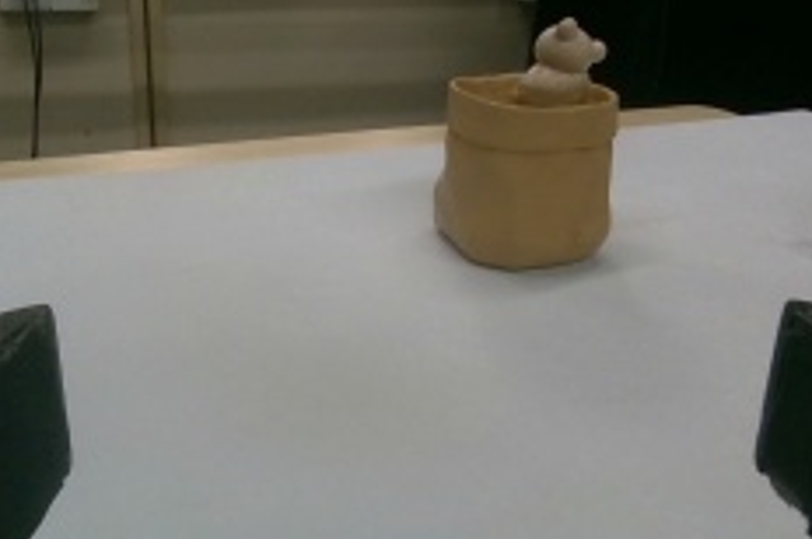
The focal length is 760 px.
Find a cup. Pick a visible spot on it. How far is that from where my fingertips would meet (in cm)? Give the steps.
Where the fingertips would meet: at (402, 338), depth ~ 11.4 cm
Cup: at (526, 169), depth ~ 32.9 cm
Forward = object depth - fingertip depth = 32.9 - 11.4 = 21.5 cm
Right of the fingertips ~ 7.2 cm
Down from the fingertips ~ -5.9 cm
Straight-line distance = sqrt(forward**2 + right**2 + down**2) = sqrt(21.5**2 + 7.2**2 + (-5.9)**2) = 23.4 cm
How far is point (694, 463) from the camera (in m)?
0.242
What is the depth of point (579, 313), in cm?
32.4
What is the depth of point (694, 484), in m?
0.233
